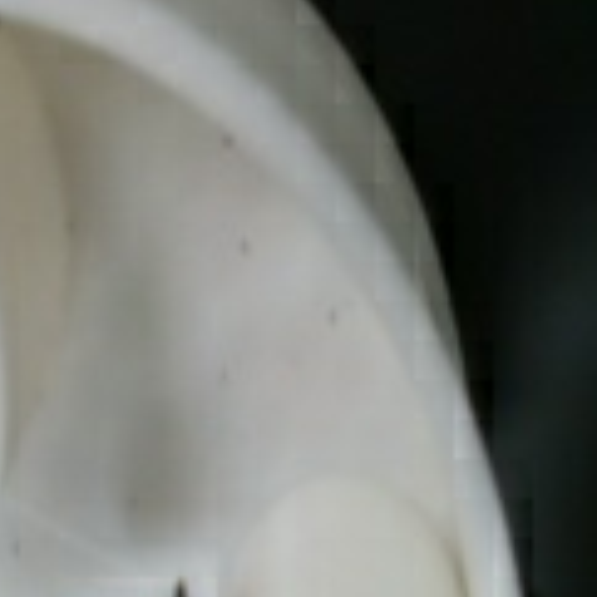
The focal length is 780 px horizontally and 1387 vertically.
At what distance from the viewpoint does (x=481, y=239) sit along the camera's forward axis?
9.7cm

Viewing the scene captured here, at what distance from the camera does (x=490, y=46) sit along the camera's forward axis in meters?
0.09

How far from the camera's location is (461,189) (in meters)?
0.10

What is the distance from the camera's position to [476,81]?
0.09 metres

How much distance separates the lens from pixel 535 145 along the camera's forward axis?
0.09 meters

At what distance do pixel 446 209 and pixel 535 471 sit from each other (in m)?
0.02

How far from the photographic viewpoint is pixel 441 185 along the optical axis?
3.76 inches

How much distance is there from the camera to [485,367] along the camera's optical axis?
100 mm

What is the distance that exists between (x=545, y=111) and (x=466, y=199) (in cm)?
1.1

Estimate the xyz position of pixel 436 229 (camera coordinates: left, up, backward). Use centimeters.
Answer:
(-1.7, 0.5, -9.7)

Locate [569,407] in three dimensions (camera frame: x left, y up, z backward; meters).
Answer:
(-0.035, -0.008, -0.101)

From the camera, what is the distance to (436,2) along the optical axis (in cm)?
9.1

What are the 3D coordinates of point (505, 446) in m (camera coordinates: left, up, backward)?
(-0.027, -0.011, -0.103)

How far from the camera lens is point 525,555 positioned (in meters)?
0.11
